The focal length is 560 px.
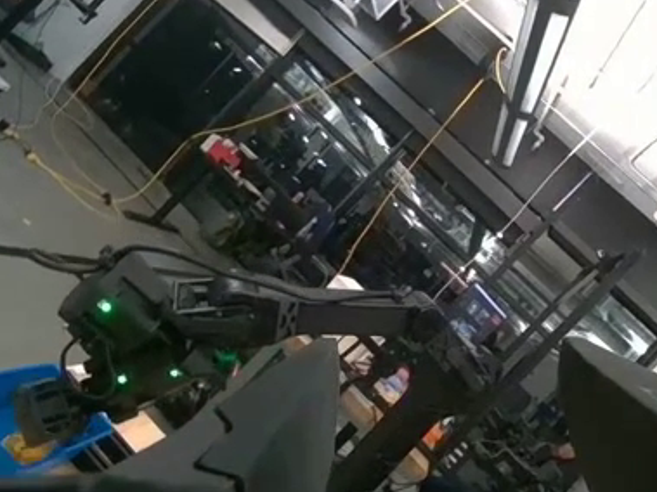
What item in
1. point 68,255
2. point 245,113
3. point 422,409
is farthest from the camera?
point 245,113

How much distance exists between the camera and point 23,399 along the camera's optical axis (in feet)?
1.675

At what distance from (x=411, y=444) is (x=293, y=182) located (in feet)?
13.556

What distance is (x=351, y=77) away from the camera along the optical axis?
4.670 meters

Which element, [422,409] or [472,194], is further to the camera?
[472,194]

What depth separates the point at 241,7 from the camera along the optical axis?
4.899 m

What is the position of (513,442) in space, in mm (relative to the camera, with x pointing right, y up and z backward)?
(670, -711, -1935)

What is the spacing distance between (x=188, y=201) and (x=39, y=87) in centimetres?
149.6

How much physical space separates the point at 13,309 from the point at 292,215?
2.408 m

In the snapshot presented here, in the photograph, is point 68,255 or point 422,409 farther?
point 68,255

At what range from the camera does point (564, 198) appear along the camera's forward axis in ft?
14.473

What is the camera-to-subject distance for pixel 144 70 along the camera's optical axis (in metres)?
5.013

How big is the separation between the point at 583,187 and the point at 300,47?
2.606 metres

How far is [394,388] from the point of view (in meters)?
1.996

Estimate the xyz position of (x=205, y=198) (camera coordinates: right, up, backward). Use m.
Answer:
(-1.055, 0.414, -5.137)

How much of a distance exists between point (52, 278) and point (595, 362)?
318.1 centimetres

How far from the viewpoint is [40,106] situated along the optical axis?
15.872ft

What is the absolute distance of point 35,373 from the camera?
2.234 feet

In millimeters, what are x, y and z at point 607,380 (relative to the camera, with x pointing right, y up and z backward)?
(42, -20, -80)

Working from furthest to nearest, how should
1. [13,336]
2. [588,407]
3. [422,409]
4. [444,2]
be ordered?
1. [444,2]
2. [13,336]
3. [422,409]
4. [588,407]

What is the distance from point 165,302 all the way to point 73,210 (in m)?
3.628

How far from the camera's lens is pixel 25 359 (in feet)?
7.463
